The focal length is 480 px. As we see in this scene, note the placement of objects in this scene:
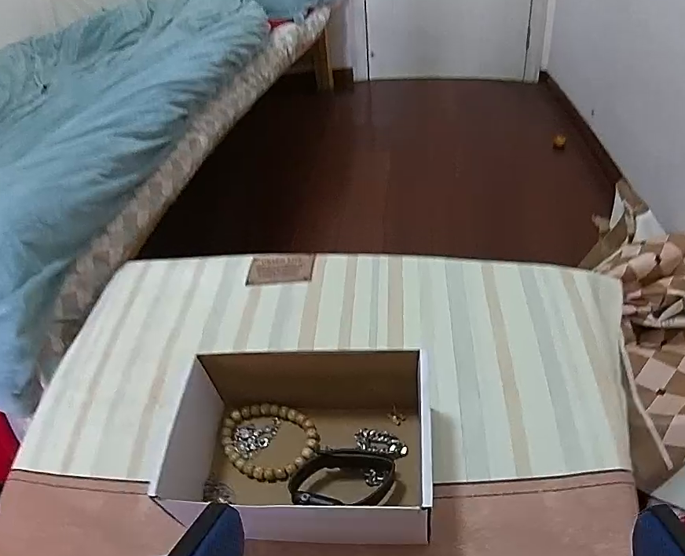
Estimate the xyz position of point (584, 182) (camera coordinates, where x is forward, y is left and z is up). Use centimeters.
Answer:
(146.6, -78.9, 35.1)

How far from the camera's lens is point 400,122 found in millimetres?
1920

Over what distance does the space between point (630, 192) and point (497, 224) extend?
41.1 centimetres

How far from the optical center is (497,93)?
2141mm

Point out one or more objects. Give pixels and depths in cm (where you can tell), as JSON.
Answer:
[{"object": "wooden bead bracelet", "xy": [272, 439]}, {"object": "black band", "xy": [347, 478]}, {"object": "open white cardboard box", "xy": [300, 521], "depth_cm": 27.2}]

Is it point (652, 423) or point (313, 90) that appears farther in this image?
point (313, 90)

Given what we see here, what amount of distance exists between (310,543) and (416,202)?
123.1 centimetres

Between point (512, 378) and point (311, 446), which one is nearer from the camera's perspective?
point (311, 446)

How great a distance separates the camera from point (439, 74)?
234.1cm

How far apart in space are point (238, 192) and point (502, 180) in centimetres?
86.8

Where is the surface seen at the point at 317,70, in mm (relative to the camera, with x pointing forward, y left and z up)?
(2258, 159, 1034)

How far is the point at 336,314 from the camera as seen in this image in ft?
1.545

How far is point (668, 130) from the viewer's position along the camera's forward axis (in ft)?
3.344

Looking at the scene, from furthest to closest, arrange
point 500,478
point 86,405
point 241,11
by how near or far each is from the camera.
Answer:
point 241,11
point 86,405
point 500,478

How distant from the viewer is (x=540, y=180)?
4.887ft

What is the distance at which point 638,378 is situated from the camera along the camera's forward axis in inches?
25.72

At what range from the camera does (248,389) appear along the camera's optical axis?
14.99 inches

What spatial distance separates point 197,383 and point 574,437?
0.299m
